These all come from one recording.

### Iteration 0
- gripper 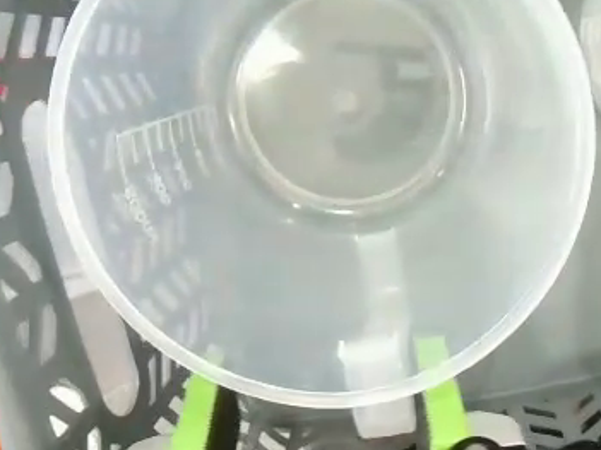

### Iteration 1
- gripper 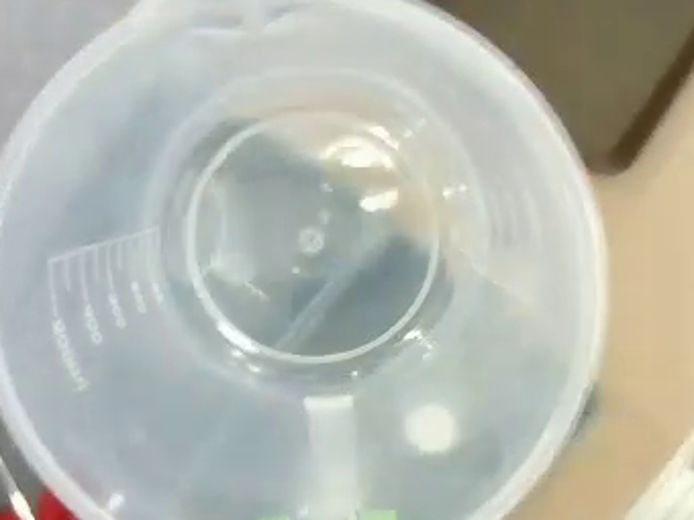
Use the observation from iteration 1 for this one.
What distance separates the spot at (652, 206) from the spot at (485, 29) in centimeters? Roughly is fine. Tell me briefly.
About 23 cm, straight-line.
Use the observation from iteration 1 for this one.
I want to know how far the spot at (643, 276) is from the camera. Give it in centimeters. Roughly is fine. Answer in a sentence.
It's 67 cm away.

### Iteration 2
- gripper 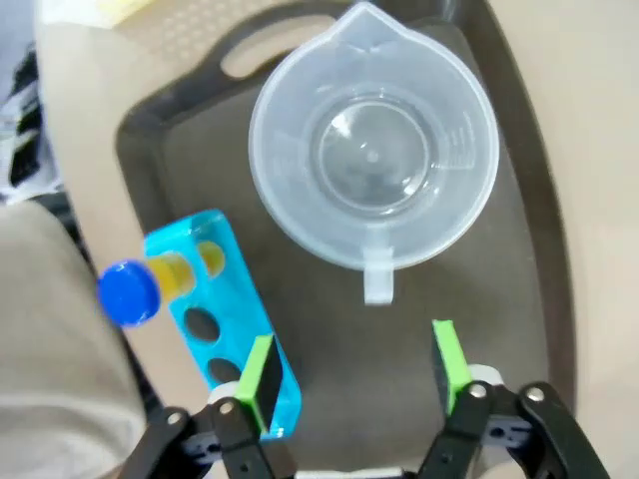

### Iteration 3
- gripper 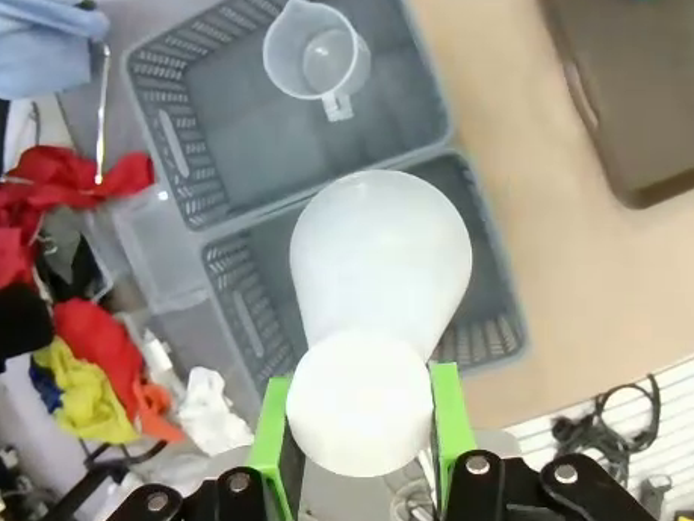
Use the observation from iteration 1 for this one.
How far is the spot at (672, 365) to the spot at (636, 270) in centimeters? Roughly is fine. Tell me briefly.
roughly 10 cm
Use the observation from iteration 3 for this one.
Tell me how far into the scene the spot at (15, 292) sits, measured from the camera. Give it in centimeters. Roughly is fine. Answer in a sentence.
That's 144 cm.
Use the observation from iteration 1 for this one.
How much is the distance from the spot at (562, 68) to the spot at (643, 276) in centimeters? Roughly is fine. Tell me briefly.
Close to 21 cm.
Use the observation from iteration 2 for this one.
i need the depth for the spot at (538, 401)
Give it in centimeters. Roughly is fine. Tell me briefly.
8 cm from the camera.
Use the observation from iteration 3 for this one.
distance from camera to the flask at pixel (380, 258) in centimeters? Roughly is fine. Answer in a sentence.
It's roughly 18 cm from the lens.
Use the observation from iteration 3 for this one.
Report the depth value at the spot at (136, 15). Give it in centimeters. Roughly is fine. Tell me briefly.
Close to 155 cm.
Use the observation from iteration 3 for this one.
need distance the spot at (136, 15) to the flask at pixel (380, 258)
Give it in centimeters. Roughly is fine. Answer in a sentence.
I get 172 cm.
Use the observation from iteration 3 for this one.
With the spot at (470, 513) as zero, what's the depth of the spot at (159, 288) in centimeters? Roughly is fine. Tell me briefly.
by 161 cm
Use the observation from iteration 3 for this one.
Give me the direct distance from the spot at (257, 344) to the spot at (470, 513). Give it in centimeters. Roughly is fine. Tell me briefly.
~56 cm
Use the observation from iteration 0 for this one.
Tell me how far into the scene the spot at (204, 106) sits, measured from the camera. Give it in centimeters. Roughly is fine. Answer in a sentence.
That's 18 cm.
